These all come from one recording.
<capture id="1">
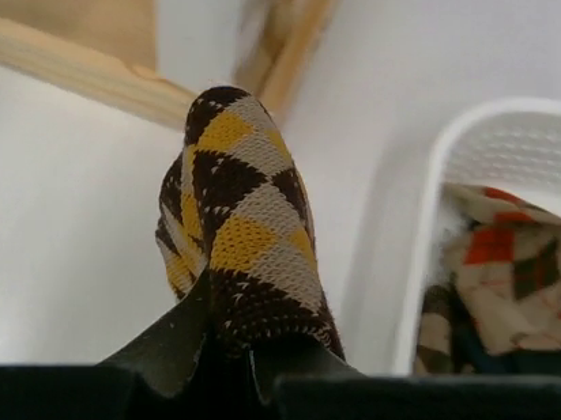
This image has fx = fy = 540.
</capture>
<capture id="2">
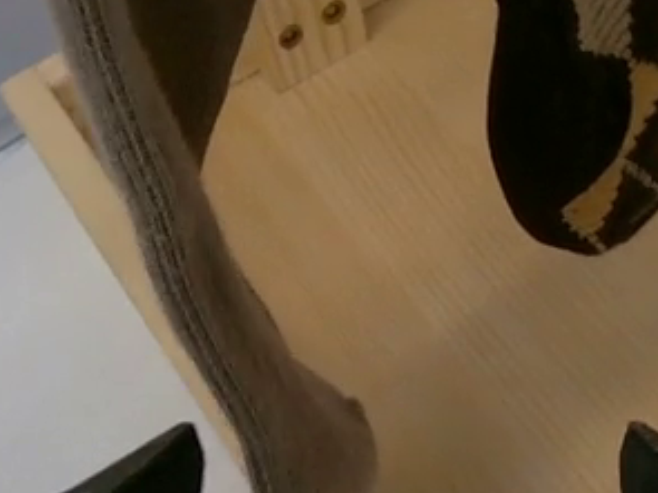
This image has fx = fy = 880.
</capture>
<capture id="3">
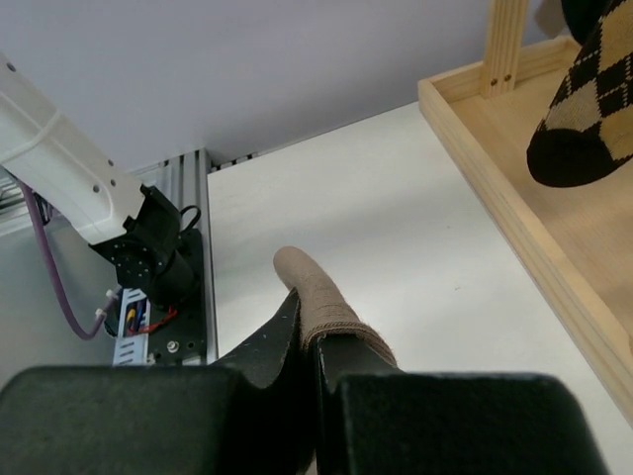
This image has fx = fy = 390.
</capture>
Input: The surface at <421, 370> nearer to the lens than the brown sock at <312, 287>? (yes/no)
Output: no
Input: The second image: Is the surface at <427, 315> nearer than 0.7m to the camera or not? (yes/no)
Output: yes
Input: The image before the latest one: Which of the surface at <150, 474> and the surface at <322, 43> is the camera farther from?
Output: the surface at <322, 43>
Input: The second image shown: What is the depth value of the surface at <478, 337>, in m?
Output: around 0.300m
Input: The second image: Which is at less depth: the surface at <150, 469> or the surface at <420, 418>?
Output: the surface at <150, 469>
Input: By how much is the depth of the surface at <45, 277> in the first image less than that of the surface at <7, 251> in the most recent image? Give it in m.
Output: 0.264m
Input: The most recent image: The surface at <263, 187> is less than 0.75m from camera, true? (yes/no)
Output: yes
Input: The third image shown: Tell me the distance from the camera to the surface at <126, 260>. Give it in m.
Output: around 0.391m
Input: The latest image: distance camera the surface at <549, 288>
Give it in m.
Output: around 0.372m
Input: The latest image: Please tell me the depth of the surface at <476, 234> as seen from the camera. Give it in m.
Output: around 0.453m
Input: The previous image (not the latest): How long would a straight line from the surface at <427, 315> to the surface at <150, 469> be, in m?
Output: around 0.192m
